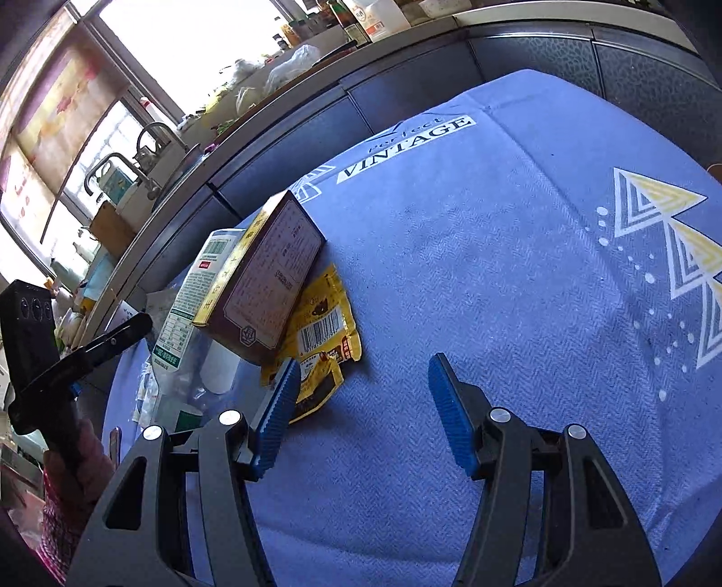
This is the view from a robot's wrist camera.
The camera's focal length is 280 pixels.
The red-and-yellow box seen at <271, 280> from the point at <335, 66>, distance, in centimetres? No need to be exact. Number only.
56
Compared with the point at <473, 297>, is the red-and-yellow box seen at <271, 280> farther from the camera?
Yes.
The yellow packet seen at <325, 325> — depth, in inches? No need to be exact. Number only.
7
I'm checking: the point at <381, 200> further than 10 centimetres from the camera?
Yes.
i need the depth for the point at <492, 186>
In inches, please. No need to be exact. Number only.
7
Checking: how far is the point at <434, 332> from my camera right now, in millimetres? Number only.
136
